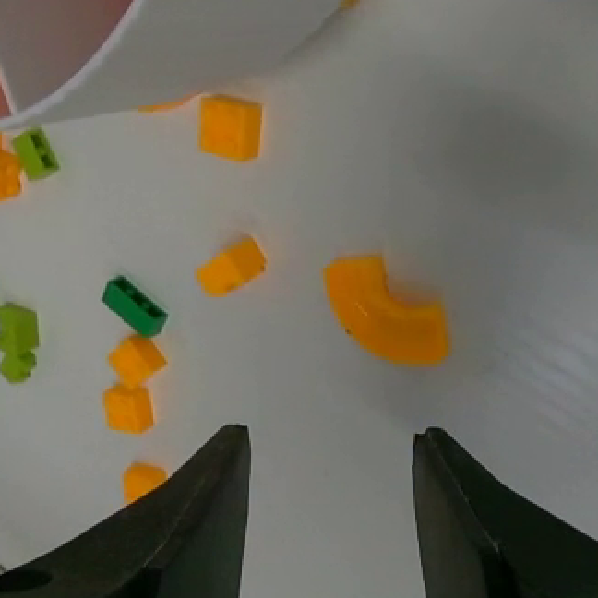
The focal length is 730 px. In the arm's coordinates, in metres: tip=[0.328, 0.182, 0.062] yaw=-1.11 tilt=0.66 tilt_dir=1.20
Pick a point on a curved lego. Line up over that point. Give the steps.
Curved lego: at (397, 331)
Spot straight below the gripper: (454, 322)
Gap right in the image ≈ -0.015 m
Gap up in the image ≈ -0.004 m
Image right, in the arm's axes = (cos(yaw), sin(yaw)) = (cos(-1.11), sin(-1.11)) = (0.445, -0.896)
Image up, in the arm's axes = (-sin(yaw), cos(yaw)) = (0.896, 0.445)
Move = gap right × image right + gap up × image up = -0.015 × (0.445, -0.896) + (-0.004) × (0.896, 0.445) = (-0.010, 0.012) m
Target = tip + move = (0.328, 0.182) + (-0.010, 0.012) = (0.318, 0.194) m
Length of the move = √((-0.010)² + 0.012²) = 0.016 m
Already lined up (within 0.02 m)? 0.016 < 0.02, so yes
